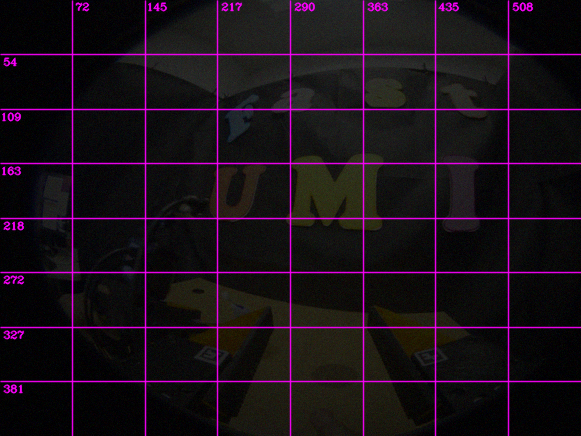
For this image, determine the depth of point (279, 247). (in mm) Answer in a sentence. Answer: The distance between the lens and point (279, 247) is 762 mm.
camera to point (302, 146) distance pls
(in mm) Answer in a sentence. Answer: From the lens, point (302, 146) is about 795 mm away.
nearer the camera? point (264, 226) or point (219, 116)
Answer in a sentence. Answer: Between point (264, 226) and point (219, 116), the one closer to the camera is point (264, 226).
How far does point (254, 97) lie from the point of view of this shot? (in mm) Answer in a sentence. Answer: Point (254, 97) appears at a camera distance of 1021 mm.
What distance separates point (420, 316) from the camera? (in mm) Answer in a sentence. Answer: The estimated depth of point (420, 316) from the camera is 499 mm.
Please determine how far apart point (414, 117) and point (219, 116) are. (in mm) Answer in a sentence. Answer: The distance from point (414, 117) to point (219, 116) is 1185 mm.
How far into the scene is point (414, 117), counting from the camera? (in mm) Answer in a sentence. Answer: The photo places point (414, 117) at a depth of 584 mm.
